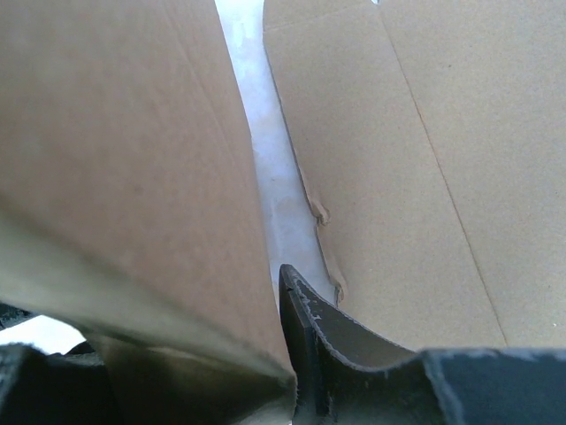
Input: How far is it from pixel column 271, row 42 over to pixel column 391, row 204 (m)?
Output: 0.107 metres
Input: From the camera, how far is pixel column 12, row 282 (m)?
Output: 0.047 metres
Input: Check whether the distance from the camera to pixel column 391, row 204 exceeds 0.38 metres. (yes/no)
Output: no
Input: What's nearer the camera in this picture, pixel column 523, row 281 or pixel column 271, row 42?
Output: pixel column 523, row 281
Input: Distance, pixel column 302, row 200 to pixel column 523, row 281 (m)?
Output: 0.097 metres
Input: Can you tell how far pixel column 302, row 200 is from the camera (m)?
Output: 0.184 metres
